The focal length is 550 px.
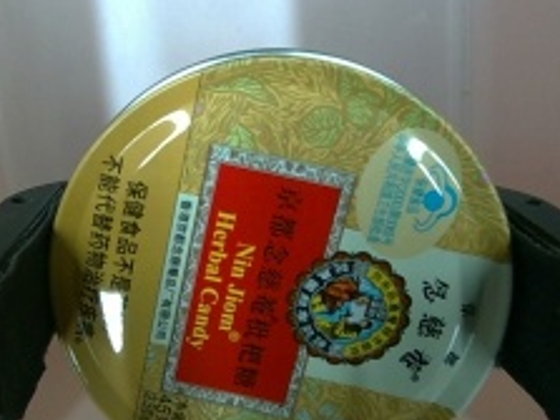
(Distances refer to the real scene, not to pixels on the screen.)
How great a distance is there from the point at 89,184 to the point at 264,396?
0.122 ft

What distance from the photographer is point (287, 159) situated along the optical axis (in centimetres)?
6.8

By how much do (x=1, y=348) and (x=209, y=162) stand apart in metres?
0.03

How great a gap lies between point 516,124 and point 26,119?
14.6 centimetres

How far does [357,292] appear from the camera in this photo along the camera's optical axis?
74 mm

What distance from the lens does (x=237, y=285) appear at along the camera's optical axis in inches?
2.82

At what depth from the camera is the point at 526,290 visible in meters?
0.08

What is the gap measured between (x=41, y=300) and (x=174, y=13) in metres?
0.10

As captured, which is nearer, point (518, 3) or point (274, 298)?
point (274, 298)

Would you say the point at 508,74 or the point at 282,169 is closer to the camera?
the point at 282,169

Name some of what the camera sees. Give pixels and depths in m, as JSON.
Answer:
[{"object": "round gold candy tin", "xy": [277, 267], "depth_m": 0.071}]

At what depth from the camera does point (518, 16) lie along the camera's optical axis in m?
0.16

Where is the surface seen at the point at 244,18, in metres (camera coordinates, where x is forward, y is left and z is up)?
(0.154, 0.010, 0.055)

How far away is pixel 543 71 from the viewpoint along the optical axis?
16.8 centimetres

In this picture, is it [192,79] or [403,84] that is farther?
[403,84]

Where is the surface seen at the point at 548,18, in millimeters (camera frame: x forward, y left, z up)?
(164, -77, 55)

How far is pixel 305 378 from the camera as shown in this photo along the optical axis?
0.250 feet

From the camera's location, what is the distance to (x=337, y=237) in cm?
7.1
